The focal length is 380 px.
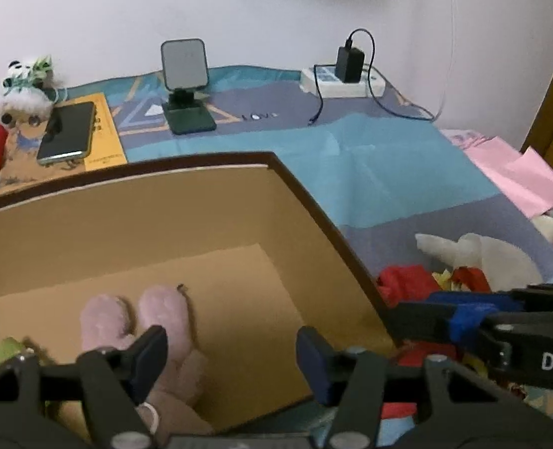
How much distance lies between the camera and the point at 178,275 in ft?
1.091

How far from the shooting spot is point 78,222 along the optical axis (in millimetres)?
275

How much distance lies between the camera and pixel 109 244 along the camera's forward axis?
0.991 feet

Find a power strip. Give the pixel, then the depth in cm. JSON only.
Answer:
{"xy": [330, 87], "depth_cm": 64.5}

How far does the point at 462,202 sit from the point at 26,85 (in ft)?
2.182

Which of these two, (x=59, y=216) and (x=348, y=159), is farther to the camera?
(x=348, y=159)

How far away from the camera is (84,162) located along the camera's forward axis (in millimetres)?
421

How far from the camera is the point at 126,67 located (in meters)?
0.559

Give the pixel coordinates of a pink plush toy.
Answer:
(150,316)

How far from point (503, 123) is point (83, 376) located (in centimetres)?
138.8

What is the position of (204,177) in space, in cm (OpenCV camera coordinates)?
(-5.9, -3.9, 30.3)

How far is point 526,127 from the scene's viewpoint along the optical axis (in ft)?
3.878

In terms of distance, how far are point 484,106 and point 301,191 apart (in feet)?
3.365

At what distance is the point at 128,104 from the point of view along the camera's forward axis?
1.864ft

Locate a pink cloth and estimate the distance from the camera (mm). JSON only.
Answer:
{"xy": [521, 171], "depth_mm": 746}

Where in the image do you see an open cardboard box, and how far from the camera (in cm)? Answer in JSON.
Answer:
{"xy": [180, 206], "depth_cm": 31.2}

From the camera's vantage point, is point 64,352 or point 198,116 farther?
point 198,116

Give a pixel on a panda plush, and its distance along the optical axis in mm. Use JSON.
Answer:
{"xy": [25, 96], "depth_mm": 439}

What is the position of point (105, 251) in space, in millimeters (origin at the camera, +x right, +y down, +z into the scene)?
(-150, 23, 304)

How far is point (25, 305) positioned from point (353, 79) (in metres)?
0.629

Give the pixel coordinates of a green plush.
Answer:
(3, 353)

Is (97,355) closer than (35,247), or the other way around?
(97,355)

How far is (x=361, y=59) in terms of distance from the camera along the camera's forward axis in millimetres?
622
